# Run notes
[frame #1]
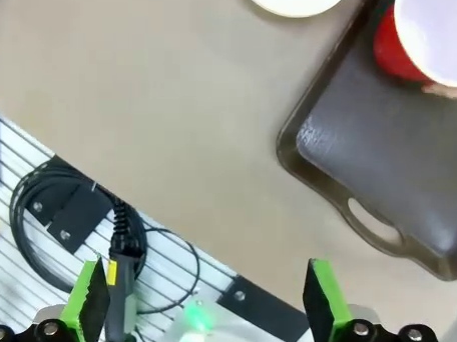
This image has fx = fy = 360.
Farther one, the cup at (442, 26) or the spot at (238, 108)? the spot at (238, 108)
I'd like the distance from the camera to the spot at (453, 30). 25.2 cm
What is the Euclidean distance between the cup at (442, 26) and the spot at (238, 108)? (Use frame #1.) 21.1 cm
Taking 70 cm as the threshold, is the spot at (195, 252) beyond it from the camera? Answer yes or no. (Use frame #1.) no
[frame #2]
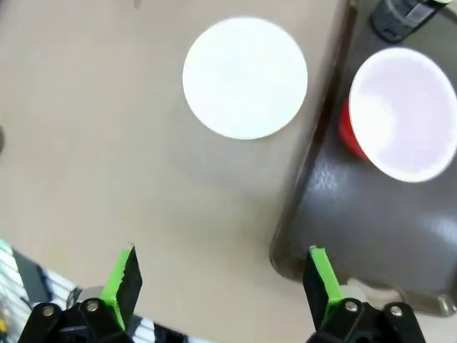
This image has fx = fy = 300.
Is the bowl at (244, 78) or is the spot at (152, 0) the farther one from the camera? the spot at (152, 0)
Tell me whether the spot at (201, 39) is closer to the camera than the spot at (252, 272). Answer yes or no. yes
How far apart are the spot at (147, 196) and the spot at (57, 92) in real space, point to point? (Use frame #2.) 17.6 cm
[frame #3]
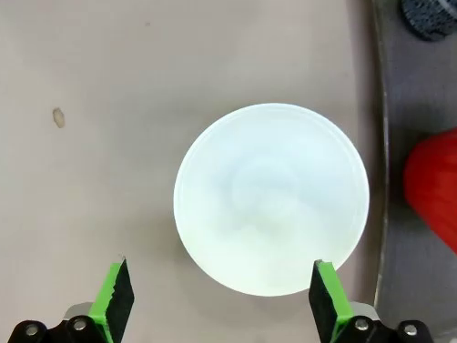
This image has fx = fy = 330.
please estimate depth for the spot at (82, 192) 23.6 cm
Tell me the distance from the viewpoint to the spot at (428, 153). 18.4 cm
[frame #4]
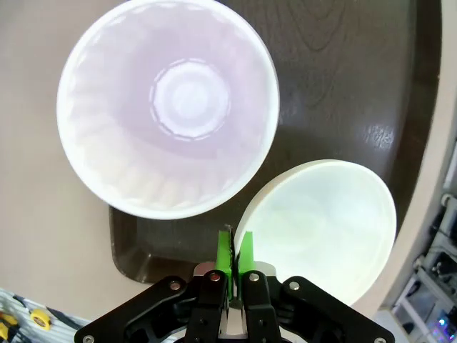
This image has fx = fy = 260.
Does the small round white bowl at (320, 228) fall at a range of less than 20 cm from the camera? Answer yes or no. yes
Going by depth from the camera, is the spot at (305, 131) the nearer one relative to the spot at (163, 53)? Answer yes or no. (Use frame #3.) yes
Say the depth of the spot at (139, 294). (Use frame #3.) 24.4 cm
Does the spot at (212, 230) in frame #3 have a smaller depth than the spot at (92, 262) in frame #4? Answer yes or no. yes
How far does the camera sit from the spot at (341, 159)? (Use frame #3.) 17.8 cm
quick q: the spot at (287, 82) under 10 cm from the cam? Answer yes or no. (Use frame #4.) no
